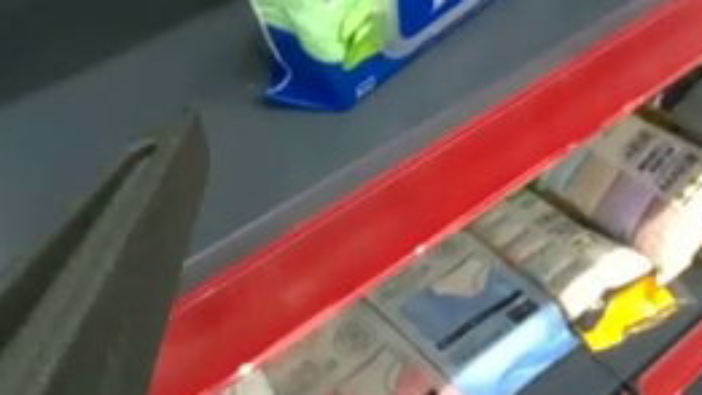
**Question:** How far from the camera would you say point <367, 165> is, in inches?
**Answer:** 14.0 in

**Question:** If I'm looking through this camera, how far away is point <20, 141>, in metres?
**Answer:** 0.404 m

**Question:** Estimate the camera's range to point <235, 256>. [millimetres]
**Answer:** 335 mm

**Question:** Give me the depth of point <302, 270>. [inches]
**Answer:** 13.7 in

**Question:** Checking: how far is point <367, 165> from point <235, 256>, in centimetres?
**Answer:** 6.3 cm

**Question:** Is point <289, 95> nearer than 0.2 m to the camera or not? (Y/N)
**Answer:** N

